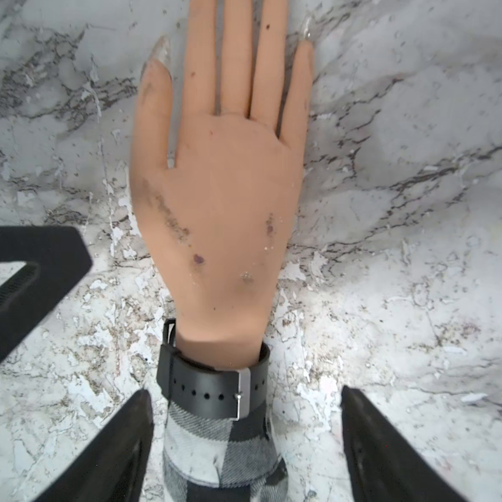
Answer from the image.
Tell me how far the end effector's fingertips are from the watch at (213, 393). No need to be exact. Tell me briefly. It measures 40 mm.
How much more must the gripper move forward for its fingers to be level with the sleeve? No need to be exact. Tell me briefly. Roughly 14 mm.
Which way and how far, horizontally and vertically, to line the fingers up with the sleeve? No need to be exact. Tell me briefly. 7 mm left and 57 mm down should do it.
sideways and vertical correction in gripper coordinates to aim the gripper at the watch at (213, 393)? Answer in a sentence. It's 13 mm left and 27 mm down in the gripper's frame.
